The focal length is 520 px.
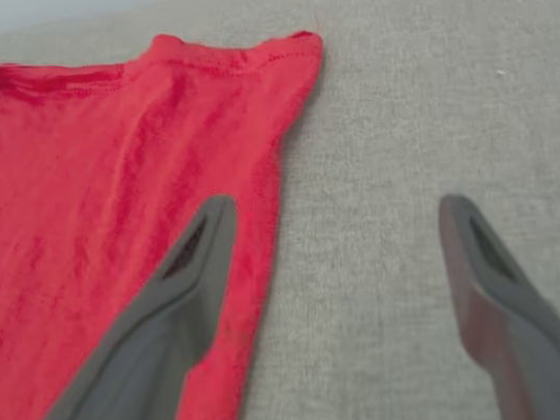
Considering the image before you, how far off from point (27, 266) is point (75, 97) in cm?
10.8

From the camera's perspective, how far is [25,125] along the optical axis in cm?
29.4

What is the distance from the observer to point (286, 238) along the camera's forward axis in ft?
0.677

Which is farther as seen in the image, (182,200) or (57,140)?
(57,140)

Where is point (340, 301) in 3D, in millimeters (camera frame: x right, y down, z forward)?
(22, 33, 186)

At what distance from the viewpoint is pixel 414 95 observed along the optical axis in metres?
0.233

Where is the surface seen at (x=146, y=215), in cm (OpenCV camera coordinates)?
(-5.7, 0.2, 22.9)

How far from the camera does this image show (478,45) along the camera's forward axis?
241mm

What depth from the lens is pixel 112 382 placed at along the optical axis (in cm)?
6.9

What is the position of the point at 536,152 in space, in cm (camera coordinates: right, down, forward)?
(10.4, -2.4, 19.8)

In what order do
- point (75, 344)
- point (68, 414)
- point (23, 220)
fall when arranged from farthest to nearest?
point (23, 220) > point (75, 344) > point (68, 414)

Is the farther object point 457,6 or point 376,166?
point 457,6

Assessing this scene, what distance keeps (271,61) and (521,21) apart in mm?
129

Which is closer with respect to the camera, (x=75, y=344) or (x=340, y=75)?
(x=75, y=344)

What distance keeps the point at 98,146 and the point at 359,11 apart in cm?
16.0

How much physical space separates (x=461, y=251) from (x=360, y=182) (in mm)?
125

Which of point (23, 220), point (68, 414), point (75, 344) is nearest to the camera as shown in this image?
point (68, 414)

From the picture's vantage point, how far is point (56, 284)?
0.225m

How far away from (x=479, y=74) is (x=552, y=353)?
19.0 centimetres

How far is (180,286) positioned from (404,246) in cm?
12.5

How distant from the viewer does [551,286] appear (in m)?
0.169

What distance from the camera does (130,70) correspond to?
0.951 feet

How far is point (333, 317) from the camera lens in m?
0.184
